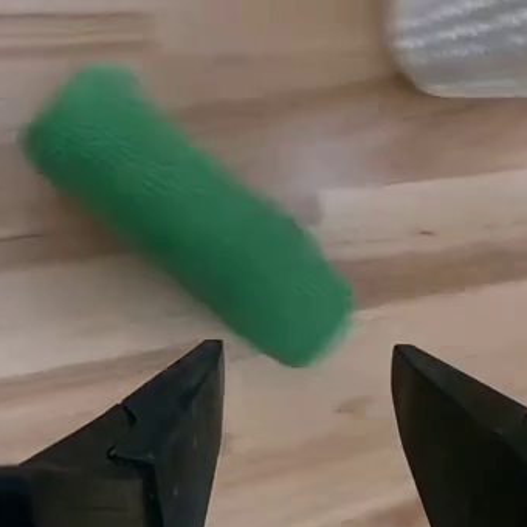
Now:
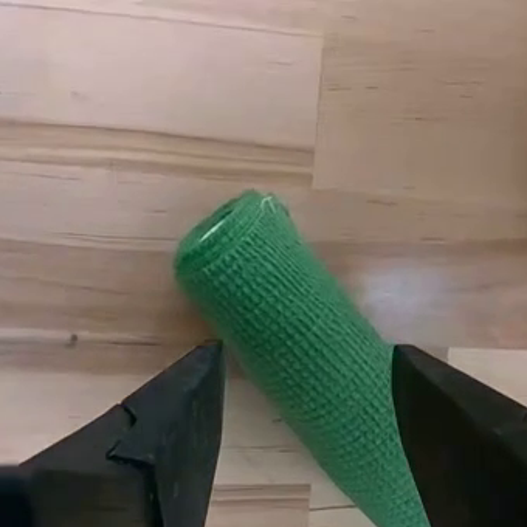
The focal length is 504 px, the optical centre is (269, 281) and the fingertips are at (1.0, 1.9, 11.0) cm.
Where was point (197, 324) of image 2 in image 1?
[74, 209]
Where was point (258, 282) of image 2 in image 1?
[124, 163]
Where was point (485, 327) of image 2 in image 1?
[351, 169]
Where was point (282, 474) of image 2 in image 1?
[182, 333]
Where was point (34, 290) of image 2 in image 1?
out of view
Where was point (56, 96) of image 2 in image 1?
out of view
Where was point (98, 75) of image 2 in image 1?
out of view
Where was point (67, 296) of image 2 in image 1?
out of view
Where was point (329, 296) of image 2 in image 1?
[196, 166]
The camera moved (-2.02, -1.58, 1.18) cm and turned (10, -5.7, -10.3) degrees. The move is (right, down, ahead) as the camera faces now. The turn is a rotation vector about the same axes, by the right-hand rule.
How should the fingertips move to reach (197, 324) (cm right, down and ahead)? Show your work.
Same point in image 1: (74, 209)
Lens distortion: small
With the camera's turn undone = (74, 209) rotated by (-10, 5.7, 10.3) degrees = (139, 270)
Parallax in x = 139 − 197 = -58 px
Pixels from centre = 139 − 269 = -130 px
Depth = (focal length × move right − pixels from centre × move ahead) / parallax = (504 × (-2.02) − (-130) × 1.18) / (-58) = (-1018.08 − (-153.4)) / (-58) = -864.68 / (-58) = 14.9 cm
Right of the camera = (x − centre x) × depth / focal length = (197 − 269) × 14.9 / 504 = -2.1 cm
Down from the camera = (y − centre y) × depth / focal length = (324 − 281) × 14.9 / 504 = 1.3 cm
Offset = (right, down, depth) − fingertips = (-2.1, 1.3, 14.9) − (1.0, 1.9, 11.0) = (-3.1, -0.6, 3.9) cm
Between the fingers? no
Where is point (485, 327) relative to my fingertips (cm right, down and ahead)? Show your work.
Same point in image 1: (351, 169)
Lens distortion: small
With the camera's turn undone = (351, 169) rotated by (-10, 5.7, 10.3) degrees = (412, 278)
Parallax in x = 412 − 485 = -73 px
Pixels from centre = 412 − 269 = 143 px
Depth = (focal length × move right − pixels from centre × move ahead) / parallax = (504 × (-2.02) − 143 × 1.18) / (-73) = (-1018.08 − 168.74) / (-73) = -1186.82 / (-73) = 16.3 cm
Right of the camera = (x − centre x) × depth / focal length = (485 − 269) × 16.3 / 504 = 7.0 cm
Down from the camera = (y − centre y) × depth / focal length = (327 − 281) × 16.3 / 504 = 1.5 cm
Offset = (right, down, depth) − fingertips = (7.0, 1.5, 16.3) − (1.0, 1.9, 11.0) = (6.0, -0.4, 5.3) cm
Between the fingers? no
